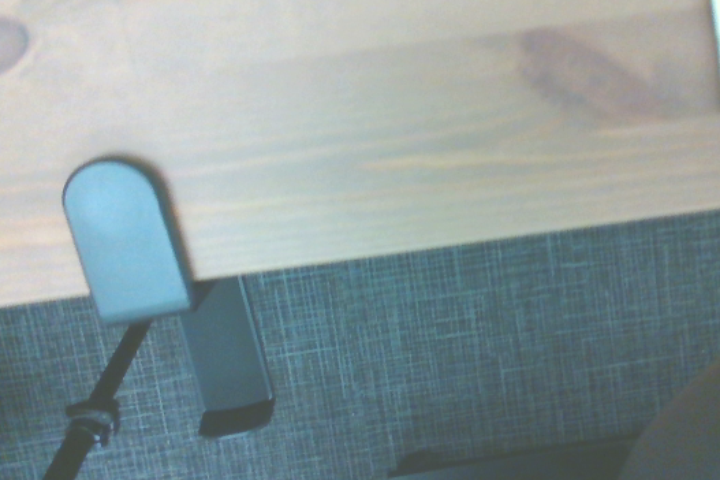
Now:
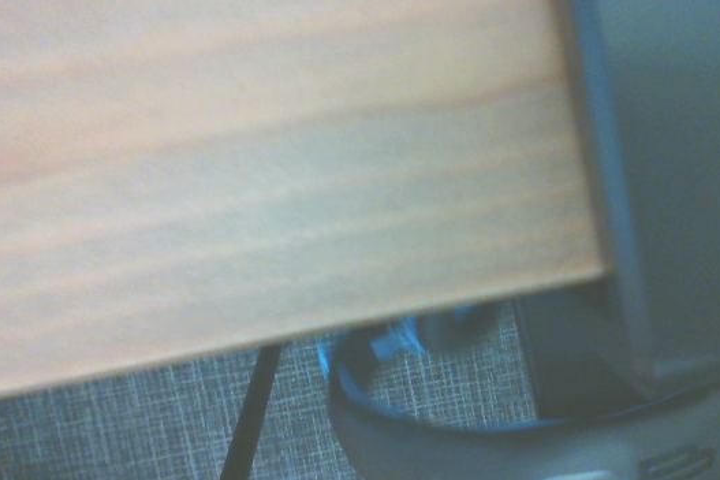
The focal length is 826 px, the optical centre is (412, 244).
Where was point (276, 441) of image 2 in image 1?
[172, 347]
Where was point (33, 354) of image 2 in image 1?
out of view
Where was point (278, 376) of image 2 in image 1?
hidden
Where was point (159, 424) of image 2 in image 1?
[79, 330]
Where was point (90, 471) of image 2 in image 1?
[25, 363]
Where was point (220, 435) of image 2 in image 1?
hidden
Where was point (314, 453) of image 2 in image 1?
hidden
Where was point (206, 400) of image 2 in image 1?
hidden
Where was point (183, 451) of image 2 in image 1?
[99, 352]
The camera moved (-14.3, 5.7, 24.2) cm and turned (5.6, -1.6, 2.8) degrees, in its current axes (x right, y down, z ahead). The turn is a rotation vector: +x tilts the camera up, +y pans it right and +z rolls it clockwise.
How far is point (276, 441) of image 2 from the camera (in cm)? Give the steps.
Same point in image 1: (172, 347)
Lens distortion: small
Without the rotation = (172, 347) rotated by (-5.6, 1.6, -2.8) degrees = (200, 440)
Disparity in x = 200 − 276 = -76 px
Pixels from centre = 200 − 412 = -212 px
Depth = (focal length × move right − pixels from centre × move ahead) / disparity = (826 × (-14.3) − (-212) × 24.2) / (-76) = (-11811.8 − (-5130.4)) / (-76) = -6681.4 / (-76) = 87.9 cm
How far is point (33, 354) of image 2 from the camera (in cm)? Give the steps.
Same point in image 1: out of view, so can't triangulate
Depth by eye ≈ 10.2 cm
